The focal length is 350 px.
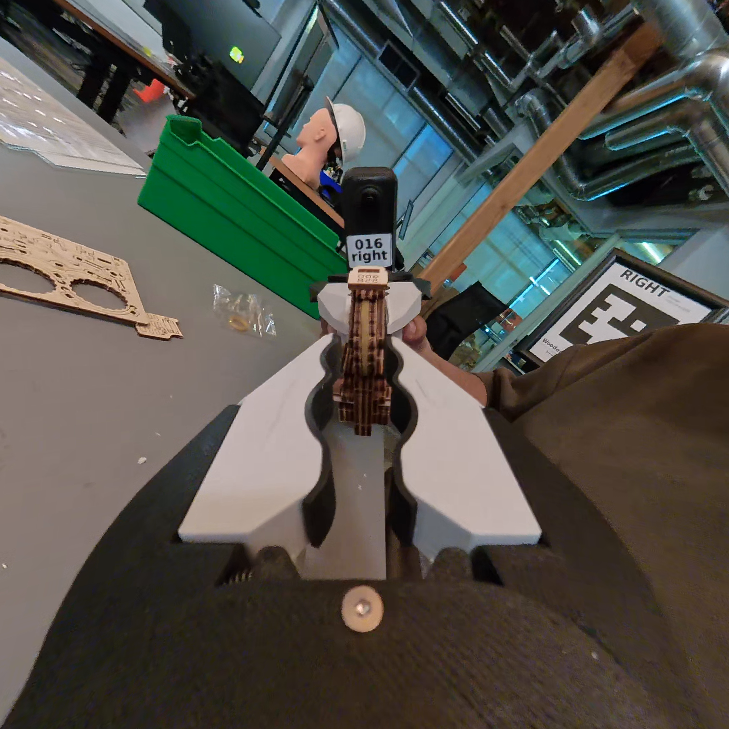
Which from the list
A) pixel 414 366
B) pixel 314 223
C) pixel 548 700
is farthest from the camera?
pixel 314 223

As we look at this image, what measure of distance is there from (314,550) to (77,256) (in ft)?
0.894

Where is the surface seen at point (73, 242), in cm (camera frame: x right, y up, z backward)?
(-22.5, 9.4, -27.5)

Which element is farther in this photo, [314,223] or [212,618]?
[314,223]

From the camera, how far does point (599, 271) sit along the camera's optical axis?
0.787 meters

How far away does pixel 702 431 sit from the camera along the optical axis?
0.237 m

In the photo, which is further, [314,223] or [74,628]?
[314,223]

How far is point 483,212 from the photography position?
8.624 feet

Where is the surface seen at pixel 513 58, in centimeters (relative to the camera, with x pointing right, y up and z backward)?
(151.4, 310.3, -359.2)

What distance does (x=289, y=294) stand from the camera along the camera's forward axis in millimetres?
515

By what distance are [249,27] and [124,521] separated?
6625mm

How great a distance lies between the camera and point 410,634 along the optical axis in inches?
1.85

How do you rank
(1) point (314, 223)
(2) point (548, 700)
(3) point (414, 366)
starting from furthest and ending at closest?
(1) point (314, 223)
(3) point (414, 366)
(2) point (548, 700)

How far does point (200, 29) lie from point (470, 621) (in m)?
6.784

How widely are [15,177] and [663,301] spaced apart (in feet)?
3.186

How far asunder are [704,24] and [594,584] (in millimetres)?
3097

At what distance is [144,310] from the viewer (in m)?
0.267

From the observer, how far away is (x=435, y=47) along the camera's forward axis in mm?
4204

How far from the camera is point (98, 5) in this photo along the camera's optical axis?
4.231 metres

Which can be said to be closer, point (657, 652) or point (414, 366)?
point (657, 652)

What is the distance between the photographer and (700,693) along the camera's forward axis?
0.143m

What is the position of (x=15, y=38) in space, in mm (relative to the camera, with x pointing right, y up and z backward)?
(-2787, 2607, -2879)
